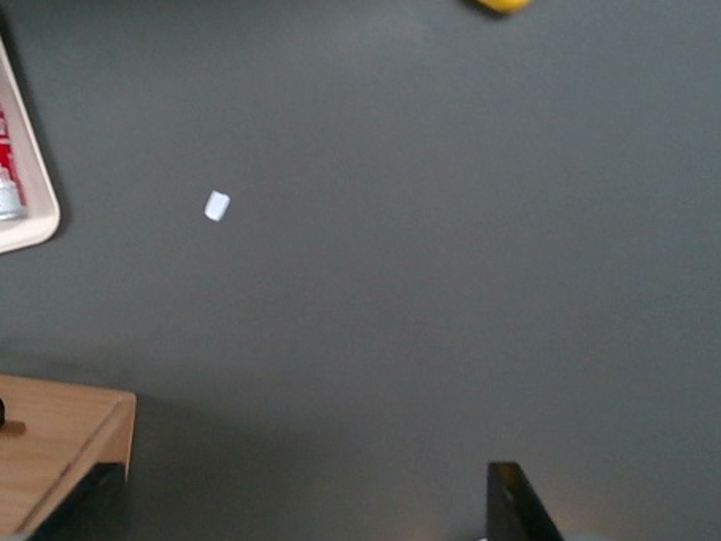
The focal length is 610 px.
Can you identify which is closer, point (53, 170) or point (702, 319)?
point (53, 170)

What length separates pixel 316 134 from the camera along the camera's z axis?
64.6cm

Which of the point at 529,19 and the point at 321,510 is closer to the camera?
the point at 529,19

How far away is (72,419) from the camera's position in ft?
1.827

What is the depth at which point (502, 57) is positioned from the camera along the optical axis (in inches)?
25.64

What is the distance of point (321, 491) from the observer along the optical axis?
28.27 inches

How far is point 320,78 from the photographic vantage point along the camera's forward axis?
636mm

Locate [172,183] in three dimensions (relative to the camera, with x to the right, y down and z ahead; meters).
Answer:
(-0.199, -0.092, 0.638)

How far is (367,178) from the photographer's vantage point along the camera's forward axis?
0.660 m

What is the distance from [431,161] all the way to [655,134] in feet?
0.831

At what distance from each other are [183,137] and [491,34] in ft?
1.120

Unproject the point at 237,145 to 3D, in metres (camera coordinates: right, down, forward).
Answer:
(-0.130, -0.132, 0.639)

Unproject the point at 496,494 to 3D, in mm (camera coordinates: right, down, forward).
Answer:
(28, 47, 128)

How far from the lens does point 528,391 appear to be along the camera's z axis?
0.724 metres

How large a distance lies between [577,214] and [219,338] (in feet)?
1.383

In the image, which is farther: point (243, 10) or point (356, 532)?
point (356, 532)

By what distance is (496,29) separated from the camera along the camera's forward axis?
64.5 cm

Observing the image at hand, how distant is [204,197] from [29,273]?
0.205 metres

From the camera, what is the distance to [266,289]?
66.9 cm

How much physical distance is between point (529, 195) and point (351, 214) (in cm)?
19.8

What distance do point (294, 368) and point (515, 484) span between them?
1.895ft
